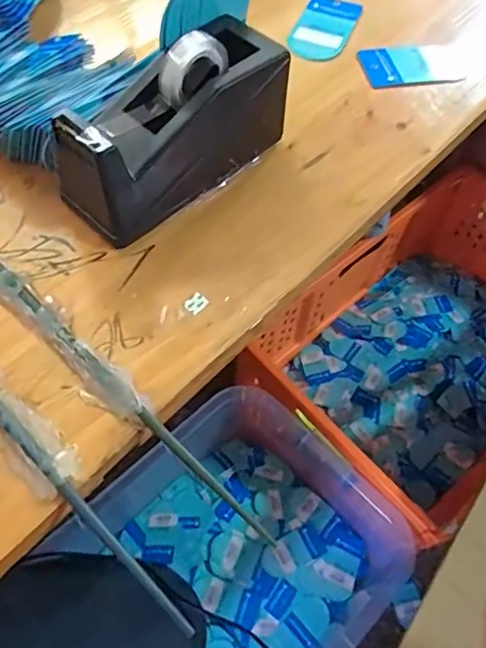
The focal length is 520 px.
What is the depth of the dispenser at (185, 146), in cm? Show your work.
Edges: (62, 200), (287, 49)
Physical size ≈ 16.8 cm
Size in pixels = sqrt((287 - 62)^2 + (200 - 49)^2) = 271 px
Distance = focal length * physical size / size in pixels = 520 * 16.8 / 271 = 32.2 cm
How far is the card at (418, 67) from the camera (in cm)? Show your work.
Edges: (361, 68), (464, 59)
Physical size ≈ 8.6 cm
Size in pixels = sqrt((464 - 361)^2 + (68 - 59)^2) = 103 px
Distance = focal length * physical size / size in pixels = 520 * 8.6 / 103 = 43.4 cm
